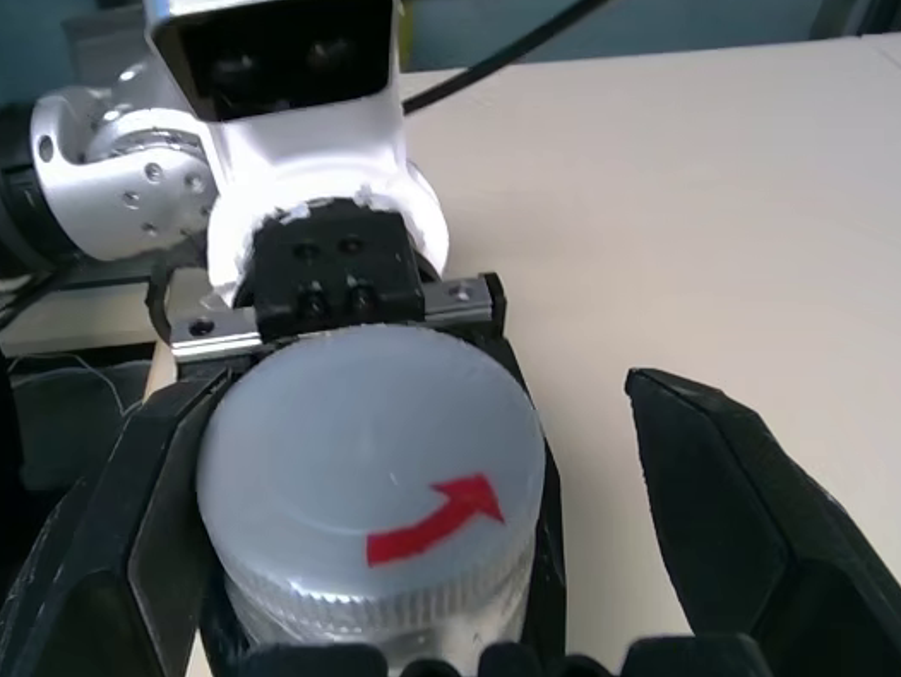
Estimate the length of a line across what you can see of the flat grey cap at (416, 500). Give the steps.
Real size ≈ 5.1 cm
Opposite edges: (199, 472), (539, 516)
Apparent size = √((539 − 199)² + (516 − 472)²) = 343 px
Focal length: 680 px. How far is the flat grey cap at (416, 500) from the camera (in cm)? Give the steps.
Depth = focal length × real size / apparent size = 680 × 5.1 / 343 = 10.1 cm
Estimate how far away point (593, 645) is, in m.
0.251
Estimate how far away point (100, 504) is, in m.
0.084
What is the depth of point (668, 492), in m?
0.106
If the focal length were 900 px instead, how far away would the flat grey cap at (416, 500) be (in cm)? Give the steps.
Depth = focal length × real size / apparent size = 900 × 5.1 / 343 = 13.4 cm
